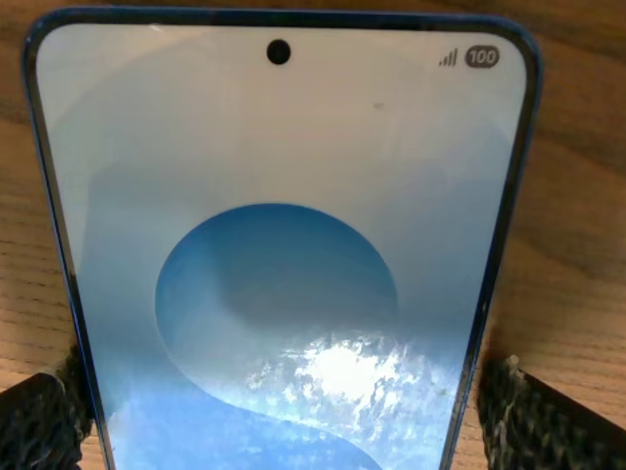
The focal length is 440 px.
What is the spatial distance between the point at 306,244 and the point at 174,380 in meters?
0.04

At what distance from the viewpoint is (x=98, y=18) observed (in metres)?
0.07

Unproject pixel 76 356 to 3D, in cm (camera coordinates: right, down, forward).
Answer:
(-5.1, 2.6, 9.1)

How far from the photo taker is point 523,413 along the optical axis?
3.44 inches

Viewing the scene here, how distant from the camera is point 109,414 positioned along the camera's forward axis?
9.3cm

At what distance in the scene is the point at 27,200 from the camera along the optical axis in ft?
0.25

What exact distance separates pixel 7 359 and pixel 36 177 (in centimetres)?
4.4

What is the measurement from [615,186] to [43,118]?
0.10 meters

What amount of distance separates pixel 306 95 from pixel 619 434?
0.235 ft

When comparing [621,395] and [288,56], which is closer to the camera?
[288,56]

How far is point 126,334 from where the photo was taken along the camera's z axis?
0.281 ft

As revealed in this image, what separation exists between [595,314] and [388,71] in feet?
0.22

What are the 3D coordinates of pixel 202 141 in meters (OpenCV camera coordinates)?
(-0.018, -0.016, 0.071)

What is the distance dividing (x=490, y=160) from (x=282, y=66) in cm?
3.8

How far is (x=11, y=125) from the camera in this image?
0.235ft

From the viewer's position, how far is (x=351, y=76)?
2.70 inches

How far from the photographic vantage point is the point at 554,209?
0.269ft

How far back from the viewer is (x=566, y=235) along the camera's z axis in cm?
8.4

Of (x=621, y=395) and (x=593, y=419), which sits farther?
(x=621, y=395)

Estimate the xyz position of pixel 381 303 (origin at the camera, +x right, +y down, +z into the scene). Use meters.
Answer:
(0.013, 0.013, 0.085)
